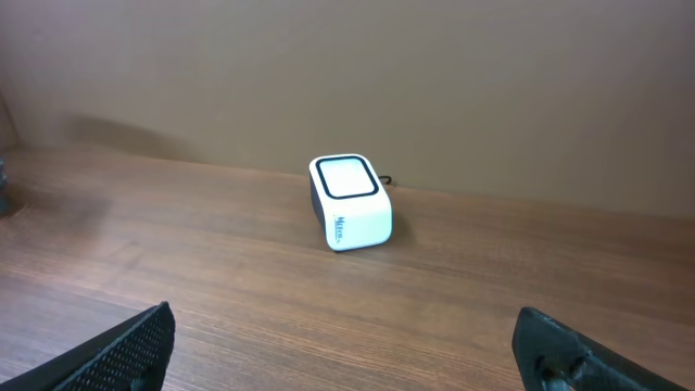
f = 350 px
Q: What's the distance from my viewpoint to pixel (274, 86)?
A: 24.5 in
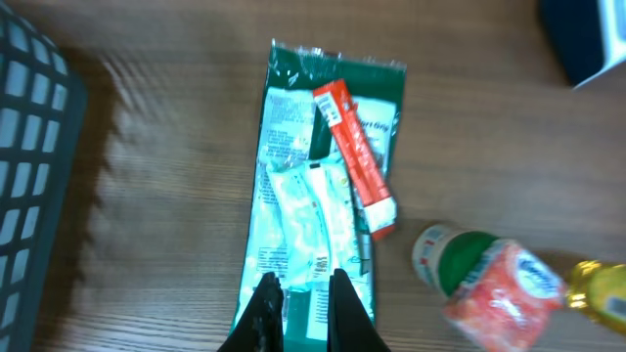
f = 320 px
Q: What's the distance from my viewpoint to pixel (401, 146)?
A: 13.1 in
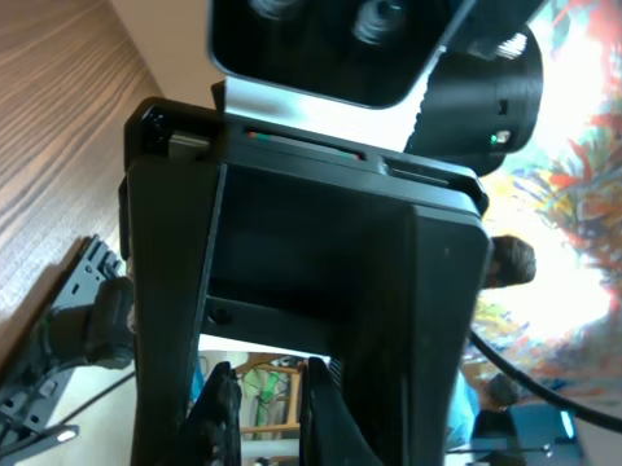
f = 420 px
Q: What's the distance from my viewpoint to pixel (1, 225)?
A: 17.3 in
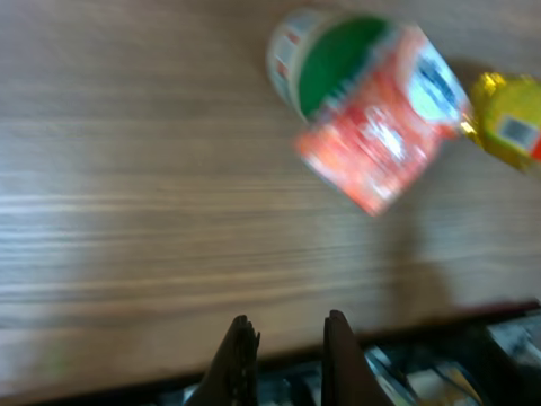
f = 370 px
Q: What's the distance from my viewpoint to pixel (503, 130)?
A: 10.2 in
